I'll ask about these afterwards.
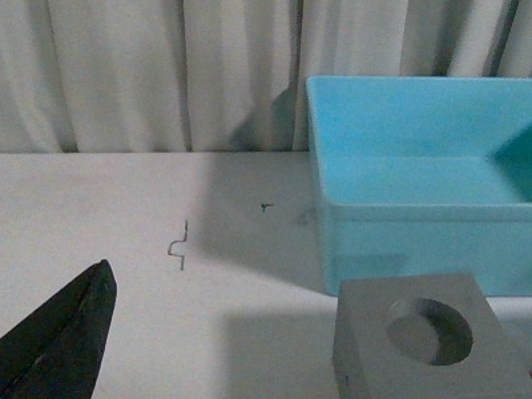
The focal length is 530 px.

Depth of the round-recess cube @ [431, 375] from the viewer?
Approximately 27.2 centimeters.
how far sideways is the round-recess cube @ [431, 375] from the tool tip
Close to 7.4 centimeters to the right.
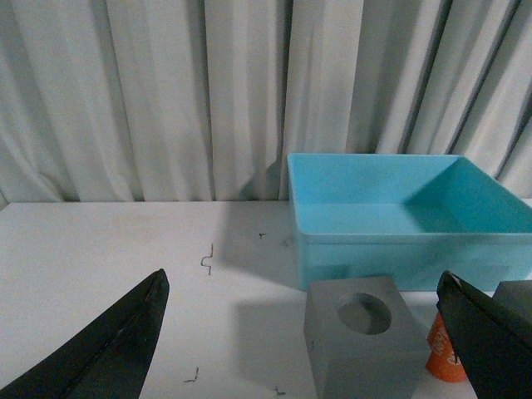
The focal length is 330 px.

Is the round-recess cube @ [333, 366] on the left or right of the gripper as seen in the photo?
That's right.
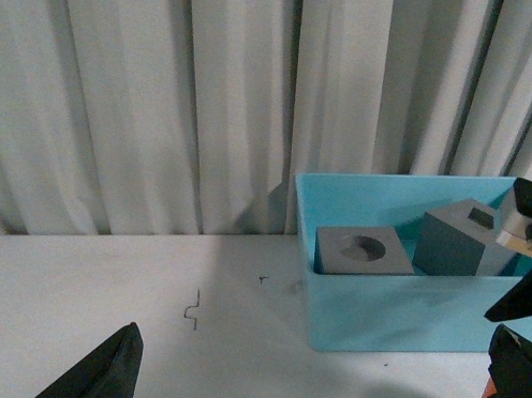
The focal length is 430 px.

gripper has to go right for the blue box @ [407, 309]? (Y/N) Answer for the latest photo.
Y
